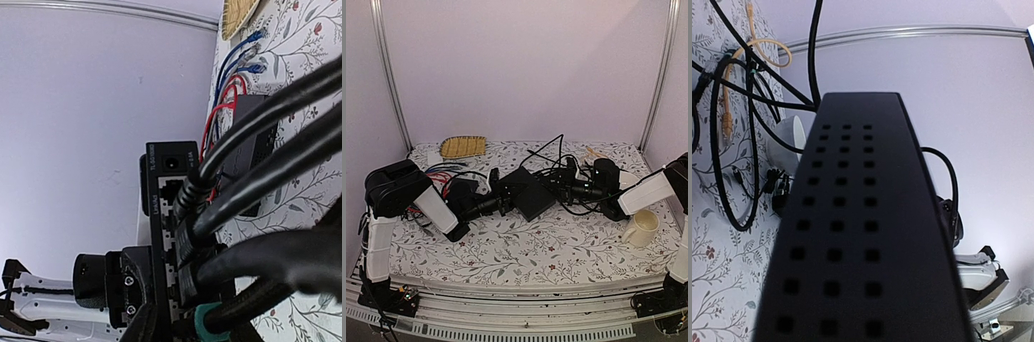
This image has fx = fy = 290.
How far is the teal-collared plug at column 204, row 322 from the end effector fingertips in mm? Leave out the unit. 31
